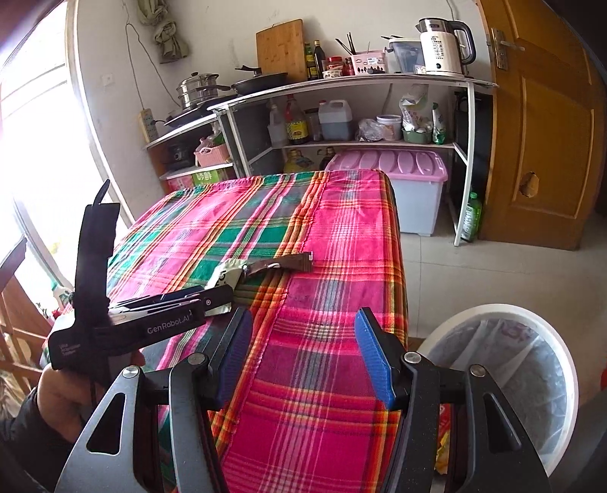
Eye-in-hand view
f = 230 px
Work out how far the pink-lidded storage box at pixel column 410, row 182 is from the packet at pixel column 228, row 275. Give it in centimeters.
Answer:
83.8cm
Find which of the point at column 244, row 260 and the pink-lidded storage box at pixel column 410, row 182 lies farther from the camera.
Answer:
The pink-lidded storage box at pixel column 410, row 182
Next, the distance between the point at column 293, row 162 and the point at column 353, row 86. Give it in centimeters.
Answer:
57.2cm
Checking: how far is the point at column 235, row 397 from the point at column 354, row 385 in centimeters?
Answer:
9.2cm
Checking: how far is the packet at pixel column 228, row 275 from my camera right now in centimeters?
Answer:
24.2cm
